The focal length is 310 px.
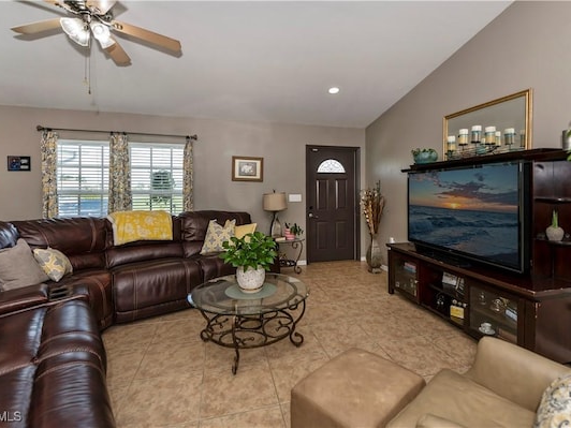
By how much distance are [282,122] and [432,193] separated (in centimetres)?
288

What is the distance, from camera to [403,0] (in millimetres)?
2646

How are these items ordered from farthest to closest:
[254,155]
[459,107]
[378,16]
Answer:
[254,155]
[459,107]
[378,16]

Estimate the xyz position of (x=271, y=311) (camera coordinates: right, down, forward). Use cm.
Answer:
(-10, 70, 219)

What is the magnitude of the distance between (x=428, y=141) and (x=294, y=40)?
2.13 metres

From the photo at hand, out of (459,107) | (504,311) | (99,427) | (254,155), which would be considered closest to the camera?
(99,427)

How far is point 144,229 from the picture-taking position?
382cm

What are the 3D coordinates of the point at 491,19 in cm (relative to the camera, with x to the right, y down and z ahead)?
(205, -193, 297)

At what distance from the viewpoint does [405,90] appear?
4.26m

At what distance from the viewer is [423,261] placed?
125 inches

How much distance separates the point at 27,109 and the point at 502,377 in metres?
5.70

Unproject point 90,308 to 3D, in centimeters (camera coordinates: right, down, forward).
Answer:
(-148, 72, 239)

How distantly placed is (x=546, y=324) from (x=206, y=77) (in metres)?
4.08

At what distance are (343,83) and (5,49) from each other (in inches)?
144

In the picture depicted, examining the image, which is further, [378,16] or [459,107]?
[459,107]

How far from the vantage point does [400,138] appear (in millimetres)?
4540

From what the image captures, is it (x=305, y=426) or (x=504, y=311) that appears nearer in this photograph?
(x=305, y=426)

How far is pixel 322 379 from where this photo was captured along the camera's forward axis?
1411 mm

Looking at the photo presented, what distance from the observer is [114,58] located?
2746 millimetres

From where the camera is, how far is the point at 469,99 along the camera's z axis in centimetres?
330

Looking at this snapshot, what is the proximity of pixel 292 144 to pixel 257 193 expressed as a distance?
1064 mm

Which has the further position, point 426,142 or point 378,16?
point 426,142

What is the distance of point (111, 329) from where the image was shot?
299 cm
